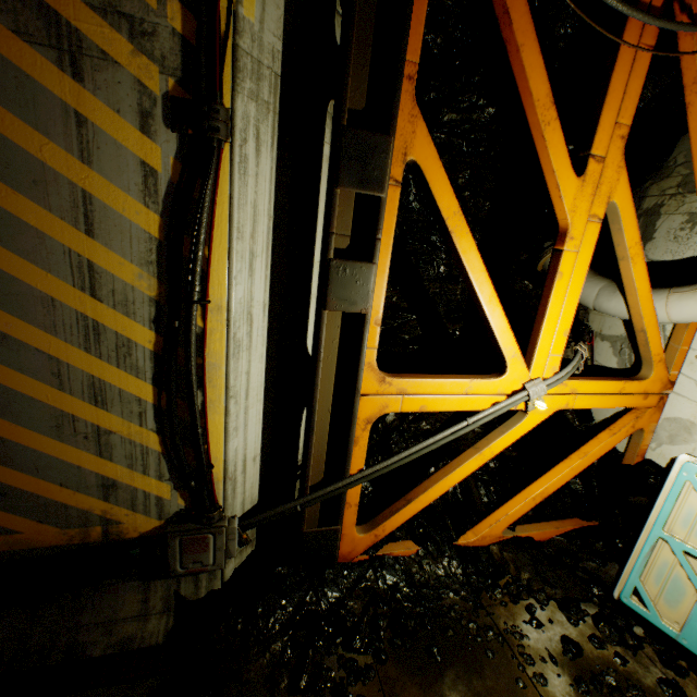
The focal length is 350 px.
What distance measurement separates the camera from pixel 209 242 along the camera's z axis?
9.14 ft

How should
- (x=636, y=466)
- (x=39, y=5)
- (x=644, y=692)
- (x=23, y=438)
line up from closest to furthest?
(x=39, y=5) → (x=23, y=438) → (x=644, y=692) → (x=636, y=466)

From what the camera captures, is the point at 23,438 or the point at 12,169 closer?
the point at 12,169

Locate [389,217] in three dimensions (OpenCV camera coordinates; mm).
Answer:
(371, -1191, 3164)

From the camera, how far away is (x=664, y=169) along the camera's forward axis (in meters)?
5.12

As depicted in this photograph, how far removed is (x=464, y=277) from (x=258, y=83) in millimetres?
2511

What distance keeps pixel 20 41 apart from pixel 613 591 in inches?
299

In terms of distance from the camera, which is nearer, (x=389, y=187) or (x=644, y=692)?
(x=389, y=187)

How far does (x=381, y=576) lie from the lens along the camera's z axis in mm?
4215

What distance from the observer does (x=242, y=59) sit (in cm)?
254

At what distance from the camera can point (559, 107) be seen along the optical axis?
4371mm

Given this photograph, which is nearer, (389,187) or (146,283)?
(146,283)

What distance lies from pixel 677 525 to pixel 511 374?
2.54 metres

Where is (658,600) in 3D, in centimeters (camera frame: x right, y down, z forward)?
(355, 289, 400)

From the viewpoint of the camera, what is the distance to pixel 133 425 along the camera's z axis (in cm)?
309

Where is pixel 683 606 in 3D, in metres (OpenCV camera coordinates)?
(3.69, 2.84, 3.84)

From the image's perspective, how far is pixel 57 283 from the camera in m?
2.63

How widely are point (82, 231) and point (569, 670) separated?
604cm

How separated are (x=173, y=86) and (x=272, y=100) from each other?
755 mm

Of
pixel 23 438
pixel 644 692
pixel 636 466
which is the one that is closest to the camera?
pixel 23 438

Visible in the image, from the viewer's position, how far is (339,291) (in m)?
3.18

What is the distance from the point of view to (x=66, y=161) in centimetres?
244

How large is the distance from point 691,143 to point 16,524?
7898 mm
